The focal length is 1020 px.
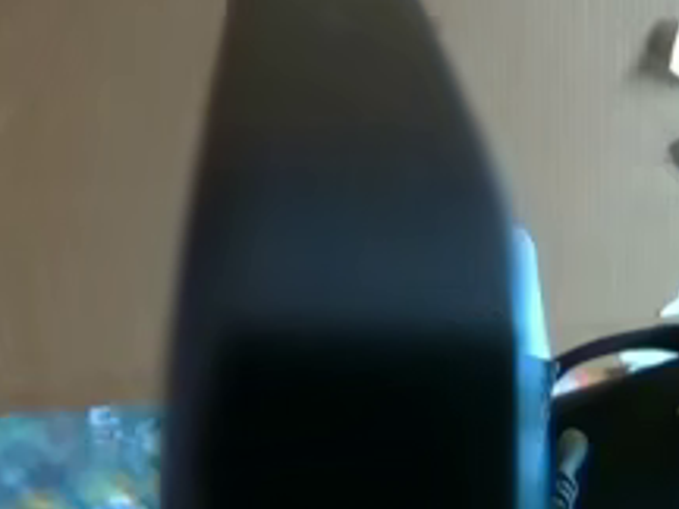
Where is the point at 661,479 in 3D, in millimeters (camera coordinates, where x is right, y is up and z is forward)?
(77, -55, 257)

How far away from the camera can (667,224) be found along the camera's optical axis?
1.071 meters

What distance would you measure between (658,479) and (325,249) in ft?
0.744

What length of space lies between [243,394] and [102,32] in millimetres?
963

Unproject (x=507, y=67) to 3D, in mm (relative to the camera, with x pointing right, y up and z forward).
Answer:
(156, 177, 1005)

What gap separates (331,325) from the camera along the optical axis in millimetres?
48

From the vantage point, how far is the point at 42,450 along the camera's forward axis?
1.105 m

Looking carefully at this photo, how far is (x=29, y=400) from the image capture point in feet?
3.507

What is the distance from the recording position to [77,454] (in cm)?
111.1

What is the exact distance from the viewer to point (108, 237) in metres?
1.020

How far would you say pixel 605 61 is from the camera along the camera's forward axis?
1.011m

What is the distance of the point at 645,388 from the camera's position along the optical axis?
10.50 inches

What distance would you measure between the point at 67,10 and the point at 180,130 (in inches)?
6.12

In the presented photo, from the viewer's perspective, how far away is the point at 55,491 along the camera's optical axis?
112.2 centimetres

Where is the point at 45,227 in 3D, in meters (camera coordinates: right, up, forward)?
(-0.300, 0.027, 1.012)
